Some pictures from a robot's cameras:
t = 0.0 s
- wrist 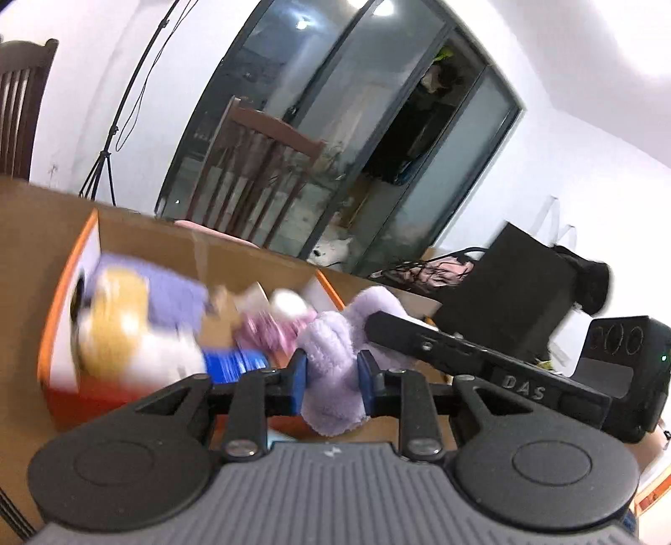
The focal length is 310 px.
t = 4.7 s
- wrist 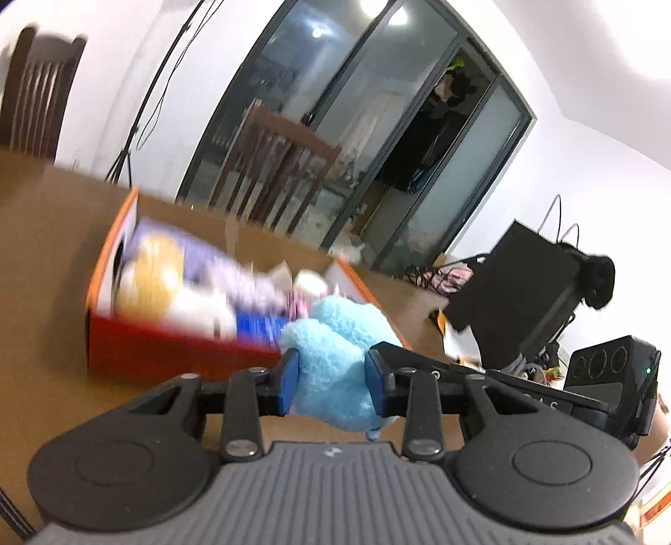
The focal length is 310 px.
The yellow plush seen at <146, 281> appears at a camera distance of 24 cm.
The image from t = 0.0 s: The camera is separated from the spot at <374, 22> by 151 cm.
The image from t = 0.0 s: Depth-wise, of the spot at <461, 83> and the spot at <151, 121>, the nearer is the spot at <151, 121>.
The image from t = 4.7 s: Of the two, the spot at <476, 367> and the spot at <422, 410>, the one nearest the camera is the spot at <422, 410>.
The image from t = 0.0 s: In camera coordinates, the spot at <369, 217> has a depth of 272 cm.
